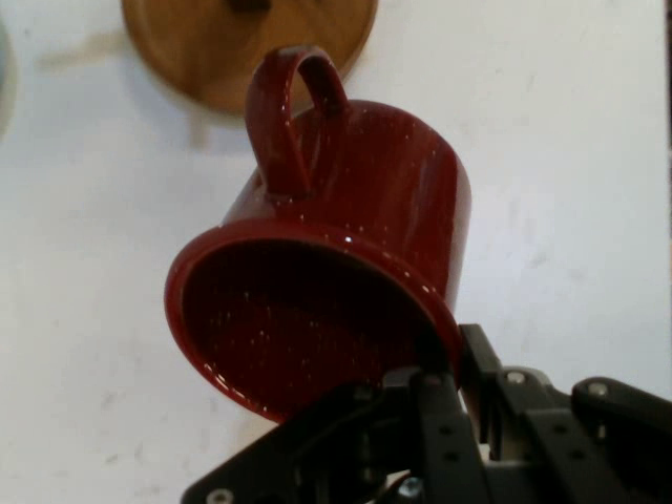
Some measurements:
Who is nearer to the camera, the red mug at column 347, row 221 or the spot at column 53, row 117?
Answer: red mug at column 347, row 221
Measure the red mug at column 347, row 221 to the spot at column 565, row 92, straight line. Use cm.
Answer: 25.4
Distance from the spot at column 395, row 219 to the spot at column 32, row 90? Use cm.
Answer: 31.4
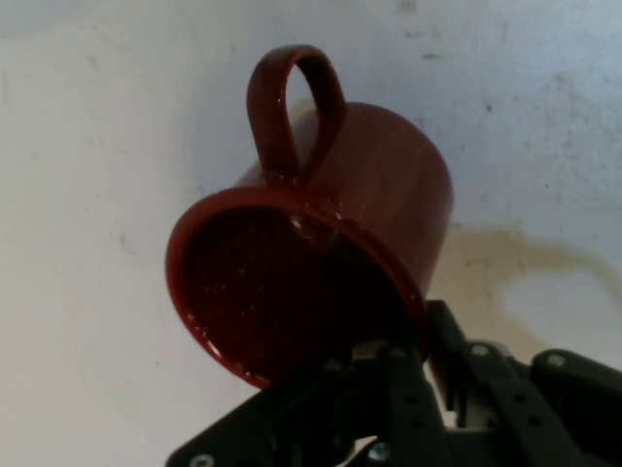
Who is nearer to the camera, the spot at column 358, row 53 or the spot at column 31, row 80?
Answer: spot at column 358, row 53
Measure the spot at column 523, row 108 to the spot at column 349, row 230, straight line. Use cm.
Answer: 14.8
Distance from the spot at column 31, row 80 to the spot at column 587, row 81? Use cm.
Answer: 28.9
